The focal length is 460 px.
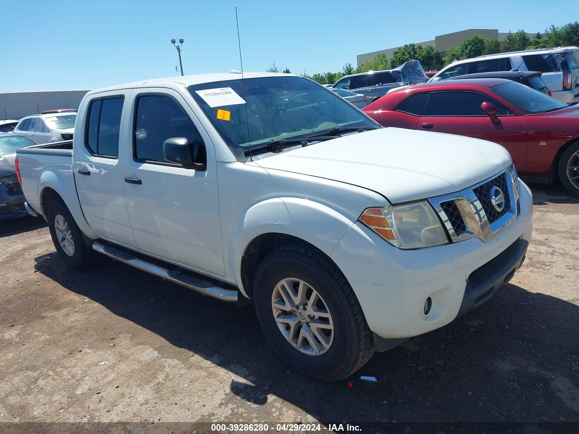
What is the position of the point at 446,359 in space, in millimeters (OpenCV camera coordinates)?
(1055, 957, 3084)

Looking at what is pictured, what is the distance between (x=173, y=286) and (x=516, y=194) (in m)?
3.35

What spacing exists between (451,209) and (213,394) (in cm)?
189

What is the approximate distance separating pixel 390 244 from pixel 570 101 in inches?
402

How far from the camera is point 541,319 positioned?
3.42 m

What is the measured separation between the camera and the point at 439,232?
250 cm

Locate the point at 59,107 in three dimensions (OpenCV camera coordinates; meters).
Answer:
(-20.85, -9.92, 41.56)

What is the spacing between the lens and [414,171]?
2639 millimetres

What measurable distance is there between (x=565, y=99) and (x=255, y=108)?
9.70 m

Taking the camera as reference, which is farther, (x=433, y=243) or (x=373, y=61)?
(x=373, y=61)

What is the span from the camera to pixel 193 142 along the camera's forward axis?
130 inches

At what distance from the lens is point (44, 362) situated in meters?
3.62

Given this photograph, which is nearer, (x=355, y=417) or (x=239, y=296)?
(x=355, y=417)

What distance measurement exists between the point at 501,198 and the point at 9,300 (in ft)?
16.2

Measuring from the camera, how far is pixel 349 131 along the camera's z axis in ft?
12.4

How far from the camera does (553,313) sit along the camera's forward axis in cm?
348

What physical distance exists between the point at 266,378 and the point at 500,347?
63.4 inches

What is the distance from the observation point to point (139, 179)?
379 centimetres

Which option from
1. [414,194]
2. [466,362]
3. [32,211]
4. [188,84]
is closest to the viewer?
[414,194]

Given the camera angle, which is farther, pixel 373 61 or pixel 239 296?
pixel 373 61

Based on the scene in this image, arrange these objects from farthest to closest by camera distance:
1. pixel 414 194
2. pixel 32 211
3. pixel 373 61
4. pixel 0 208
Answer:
pixel 373 61
pixel 0 208
pixel 32 211
pixel 414 194

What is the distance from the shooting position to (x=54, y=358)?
3.66 metres

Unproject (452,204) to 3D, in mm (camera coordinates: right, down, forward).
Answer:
(919, -68, 2582)
